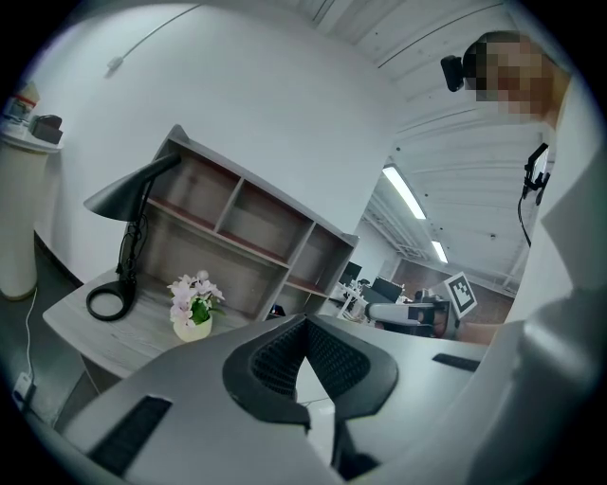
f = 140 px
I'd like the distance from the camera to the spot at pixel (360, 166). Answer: About 77 centimeters.
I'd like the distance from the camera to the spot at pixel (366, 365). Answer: About 5 centimeters.
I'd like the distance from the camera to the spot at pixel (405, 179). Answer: About 151 centimeters.
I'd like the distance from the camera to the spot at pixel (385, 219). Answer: About 355 centimeters.
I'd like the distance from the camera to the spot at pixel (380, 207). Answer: About 302 centimeters.
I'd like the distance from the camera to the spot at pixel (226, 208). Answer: About 43 centimeters.
